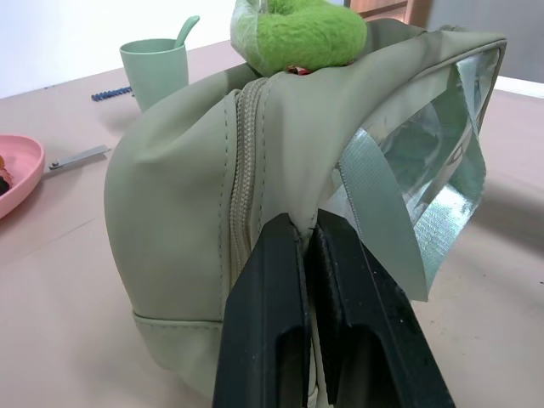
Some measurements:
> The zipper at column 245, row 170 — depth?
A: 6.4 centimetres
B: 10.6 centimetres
B
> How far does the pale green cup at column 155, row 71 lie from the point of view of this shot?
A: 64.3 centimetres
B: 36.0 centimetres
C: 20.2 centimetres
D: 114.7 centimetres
B
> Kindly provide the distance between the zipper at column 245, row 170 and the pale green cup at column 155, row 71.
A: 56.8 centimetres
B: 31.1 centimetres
B
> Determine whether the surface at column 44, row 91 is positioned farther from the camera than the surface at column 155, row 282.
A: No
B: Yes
B
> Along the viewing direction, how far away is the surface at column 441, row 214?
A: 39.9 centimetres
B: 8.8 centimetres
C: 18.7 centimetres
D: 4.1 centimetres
C
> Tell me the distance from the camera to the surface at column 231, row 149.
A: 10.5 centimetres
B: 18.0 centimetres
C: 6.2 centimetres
A
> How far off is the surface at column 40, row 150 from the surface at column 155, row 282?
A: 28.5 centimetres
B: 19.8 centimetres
A
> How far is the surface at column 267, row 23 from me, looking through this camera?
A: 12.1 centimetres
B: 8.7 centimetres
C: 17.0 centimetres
A
